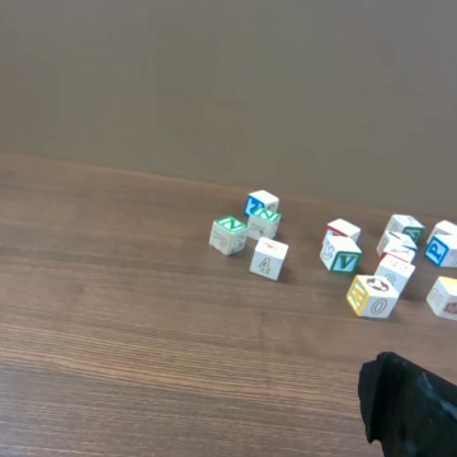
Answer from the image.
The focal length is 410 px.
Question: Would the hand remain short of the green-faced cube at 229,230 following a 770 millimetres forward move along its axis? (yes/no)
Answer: No

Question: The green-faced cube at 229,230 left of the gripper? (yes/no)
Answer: No

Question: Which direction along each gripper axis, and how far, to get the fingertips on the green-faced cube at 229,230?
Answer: Right by 59 millimetres / down by 124 millimetres / forward by 328 millimetres

